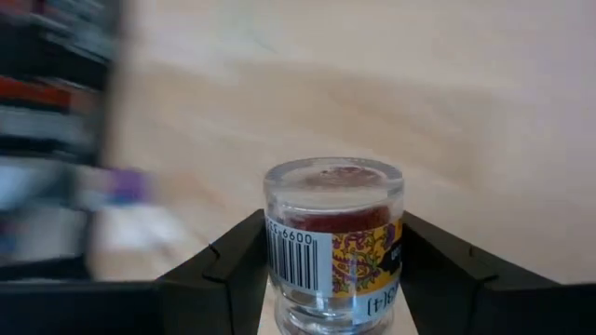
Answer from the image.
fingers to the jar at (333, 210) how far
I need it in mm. 37
